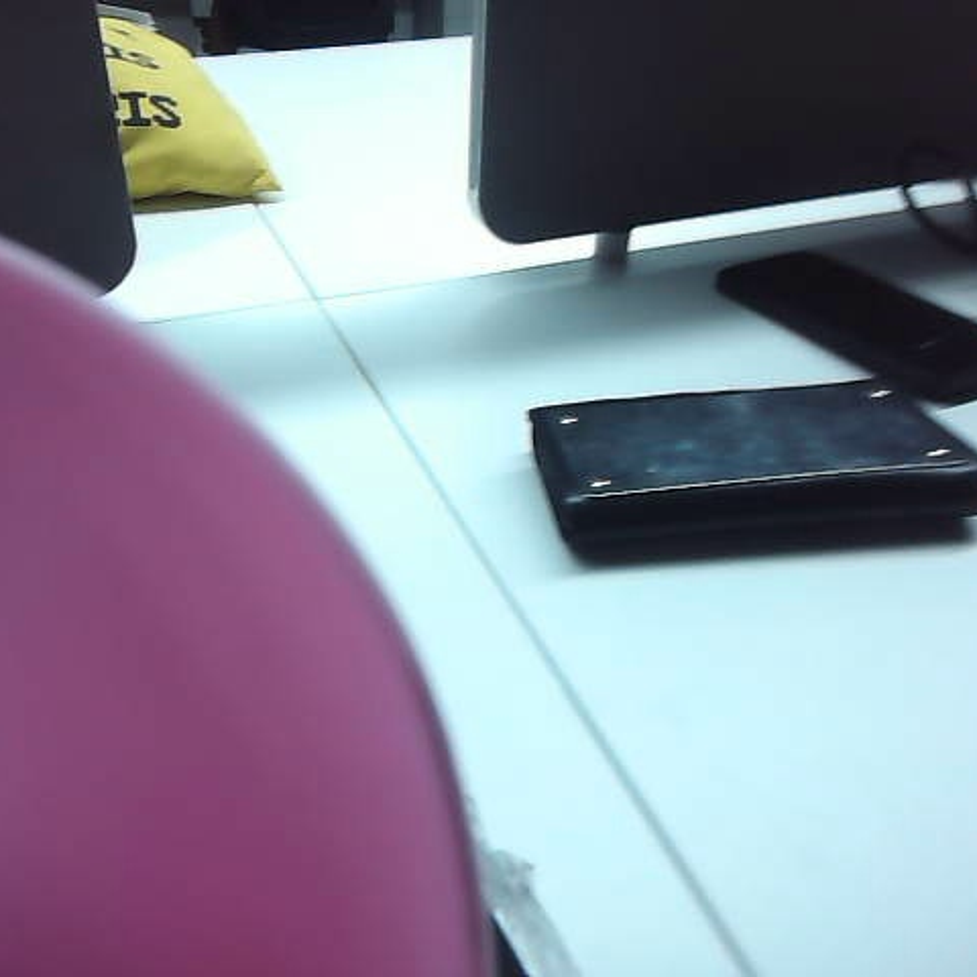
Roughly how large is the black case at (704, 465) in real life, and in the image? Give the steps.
Actual span: about 16.9 cm
Edge pixels: (543, 480), (961, 442)
Apparent span = sqrt((961 - 543)^2 + (480 - 442)^2) = 420 px
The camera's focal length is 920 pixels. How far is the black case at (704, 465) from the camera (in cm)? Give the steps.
Distance from the camera = focal length * actual span / apparent span = 920 * 16.9 / 420 = 37.0 cm
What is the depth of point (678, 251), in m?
0.623
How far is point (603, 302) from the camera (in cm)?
55.8
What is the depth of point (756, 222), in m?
0.656
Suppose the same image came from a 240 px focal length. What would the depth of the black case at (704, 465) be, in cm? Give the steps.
Distance from the camera = focal length * actual span / apparent span = 240 * 16.9 / 420 = 9.7 cm
